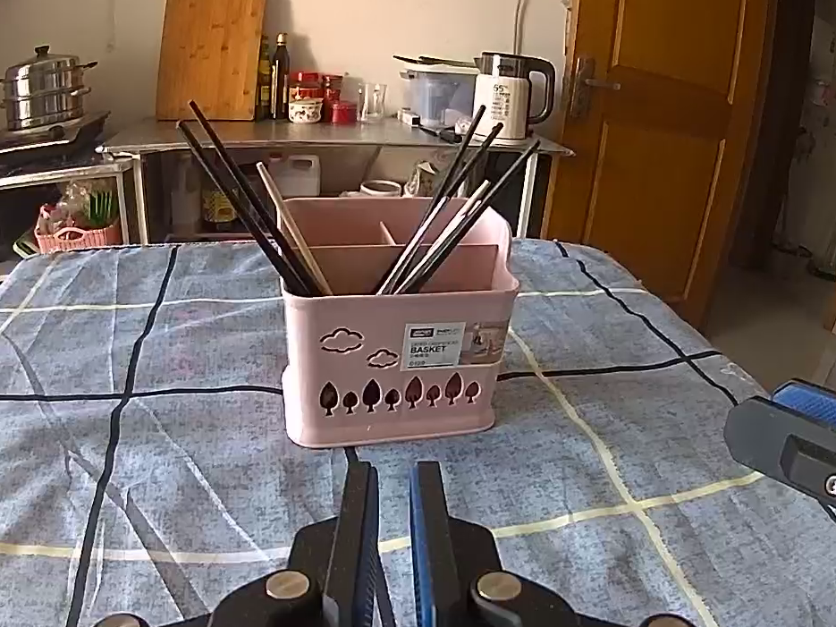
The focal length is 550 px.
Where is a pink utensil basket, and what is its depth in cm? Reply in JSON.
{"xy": [378, 369], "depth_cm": 34.6}
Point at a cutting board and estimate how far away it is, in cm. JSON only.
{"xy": [209, 21], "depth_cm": 136.7}
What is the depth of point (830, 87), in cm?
248.0
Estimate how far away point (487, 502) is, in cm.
32.5
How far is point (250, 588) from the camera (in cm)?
7.7
